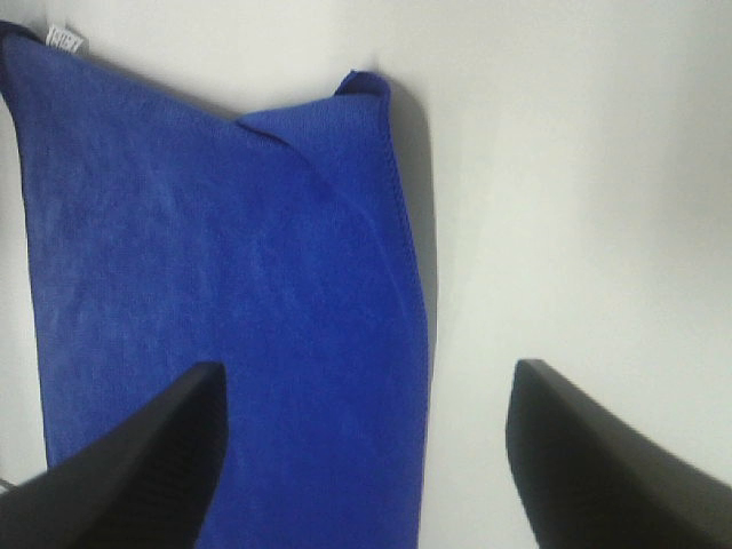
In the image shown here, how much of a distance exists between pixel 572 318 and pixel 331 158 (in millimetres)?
146

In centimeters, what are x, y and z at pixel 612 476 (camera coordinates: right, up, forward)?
(3.3, -3.0, 7.7)

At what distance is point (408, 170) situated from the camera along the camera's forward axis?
0.298 m

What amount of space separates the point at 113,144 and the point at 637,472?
0.382 meters

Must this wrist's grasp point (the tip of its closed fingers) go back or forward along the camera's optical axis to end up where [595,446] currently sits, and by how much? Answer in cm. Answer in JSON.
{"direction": "back", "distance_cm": 3.6}

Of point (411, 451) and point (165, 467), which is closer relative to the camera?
point (165, 467)

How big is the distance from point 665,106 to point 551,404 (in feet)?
0.629

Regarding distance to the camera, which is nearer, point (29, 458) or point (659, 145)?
point (659, 145)

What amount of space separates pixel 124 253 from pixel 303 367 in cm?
15.9

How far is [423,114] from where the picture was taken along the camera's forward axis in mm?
289

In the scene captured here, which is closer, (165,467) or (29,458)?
(165,467)

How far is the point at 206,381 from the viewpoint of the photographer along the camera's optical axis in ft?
0.344

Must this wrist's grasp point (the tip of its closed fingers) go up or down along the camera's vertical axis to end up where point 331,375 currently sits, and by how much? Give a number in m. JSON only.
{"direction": "down", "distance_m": 0.042}

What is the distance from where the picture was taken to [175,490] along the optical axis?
0.092 m

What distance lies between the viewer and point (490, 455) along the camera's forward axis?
0.311 metres

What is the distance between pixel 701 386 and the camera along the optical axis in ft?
0.839

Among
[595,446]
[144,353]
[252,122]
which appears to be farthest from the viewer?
[144,353]

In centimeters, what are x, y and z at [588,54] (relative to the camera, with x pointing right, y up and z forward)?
(9.6, 8.7, 25.0)

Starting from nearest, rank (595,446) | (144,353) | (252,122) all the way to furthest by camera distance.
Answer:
(595,446), (252,122), (144,353)

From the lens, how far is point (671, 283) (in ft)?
0.830

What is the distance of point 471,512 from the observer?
0.323 meters

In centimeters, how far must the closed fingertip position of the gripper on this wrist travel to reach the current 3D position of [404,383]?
20.7

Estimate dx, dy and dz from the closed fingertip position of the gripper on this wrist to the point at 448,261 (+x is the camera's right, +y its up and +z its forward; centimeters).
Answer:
(4.3, 2.8, 17.8)

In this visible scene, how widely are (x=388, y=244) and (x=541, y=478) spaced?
20.8cm

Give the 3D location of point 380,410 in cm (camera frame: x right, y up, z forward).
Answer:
(0.8, -9.1, 33.4)

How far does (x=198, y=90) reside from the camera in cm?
35.0

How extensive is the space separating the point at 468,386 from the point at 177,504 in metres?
0.233
